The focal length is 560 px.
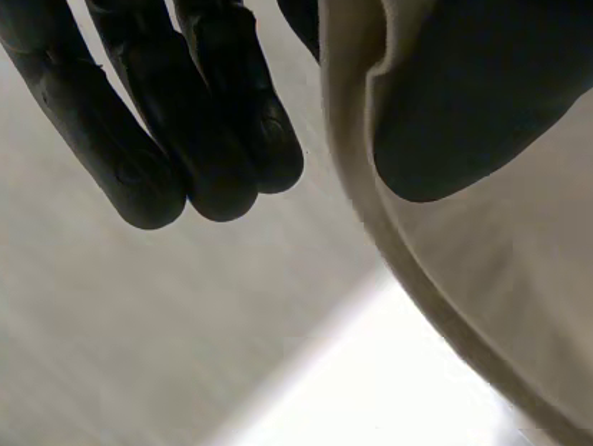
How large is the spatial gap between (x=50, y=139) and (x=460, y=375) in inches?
20.29

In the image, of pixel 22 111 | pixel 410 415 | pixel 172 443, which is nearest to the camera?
pixel 410 415

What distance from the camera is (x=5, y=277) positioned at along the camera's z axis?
660 mm

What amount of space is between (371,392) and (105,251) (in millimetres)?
378

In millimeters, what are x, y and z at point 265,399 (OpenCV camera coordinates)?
(-34, 191, 608)

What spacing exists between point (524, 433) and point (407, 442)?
96 millimetres

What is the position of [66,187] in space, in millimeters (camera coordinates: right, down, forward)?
(-275, -43, 666)

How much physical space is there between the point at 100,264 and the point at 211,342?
0.179 metres

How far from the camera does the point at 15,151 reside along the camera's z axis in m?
0.643

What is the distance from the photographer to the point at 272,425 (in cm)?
56.5

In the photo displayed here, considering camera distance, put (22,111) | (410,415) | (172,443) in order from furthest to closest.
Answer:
(172,443), (22,111), (410,415)

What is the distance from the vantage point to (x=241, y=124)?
13.3 centimetres

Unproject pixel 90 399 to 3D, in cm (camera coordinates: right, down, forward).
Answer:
(-26.5, 22.7, 71.5)

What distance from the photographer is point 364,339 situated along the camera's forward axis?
56.9cm

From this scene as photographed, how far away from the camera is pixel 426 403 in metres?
0.446

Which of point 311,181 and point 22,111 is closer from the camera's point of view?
point 22,111

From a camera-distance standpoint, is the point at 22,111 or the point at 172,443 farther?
the point at 172,443

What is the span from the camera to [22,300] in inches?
26.38

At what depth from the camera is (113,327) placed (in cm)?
71.0

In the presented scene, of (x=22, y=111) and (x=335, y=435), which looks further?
(x=22, y=111)

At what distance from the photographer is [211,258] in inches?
29.02

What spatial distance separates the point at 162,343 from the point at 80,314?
0.361 feet

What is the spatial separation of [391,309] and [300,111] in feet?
1.005
